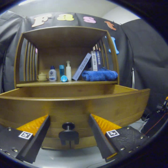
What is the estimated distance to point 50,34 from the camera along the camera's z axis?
38.4 centimetres

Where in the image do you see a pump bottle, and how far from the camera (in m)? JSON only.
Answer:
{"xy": [68, 71], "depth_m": 0.621}

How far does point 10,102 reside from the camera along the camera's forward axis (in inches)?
4.22

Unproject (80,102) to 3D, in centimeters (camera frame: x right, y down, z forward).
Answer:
(-0.5, 3.9, 14.2)

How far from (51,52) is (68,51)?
6.59 inches

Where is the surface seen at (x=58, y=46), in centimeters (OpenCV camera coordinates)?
(-21.9, -40.8, 60.8)

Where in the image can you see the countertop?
[39,83]

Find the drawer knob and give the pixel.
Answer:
[68,126]

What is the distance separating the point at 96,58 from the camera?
21.48 inches

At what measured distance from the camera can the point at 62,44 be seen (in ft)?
1.876

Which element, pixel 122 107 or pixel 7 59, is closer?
pixel 122 107

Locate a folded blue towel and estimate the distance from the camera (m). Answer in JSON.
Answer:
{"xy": [99, 75], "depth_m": 0.365}

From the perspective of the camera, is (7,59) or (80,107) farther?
(7,59)

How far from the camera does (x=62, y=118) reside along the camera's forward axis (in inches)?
5.43

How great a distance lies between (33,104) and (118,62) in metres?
0.984

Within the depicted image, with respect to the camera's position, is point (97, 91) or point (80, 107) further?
point (97, 91)

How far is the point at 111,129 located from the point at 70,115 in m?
0.087

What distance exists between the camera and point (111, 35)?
82.9cm

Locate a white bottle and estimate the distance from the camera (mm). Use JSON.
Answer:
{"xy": [52, 74], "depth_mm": 560}

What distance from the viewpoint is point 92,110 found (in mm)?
150

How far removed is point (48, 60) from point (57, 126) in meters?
0.664

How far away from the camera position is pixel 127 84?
948mm
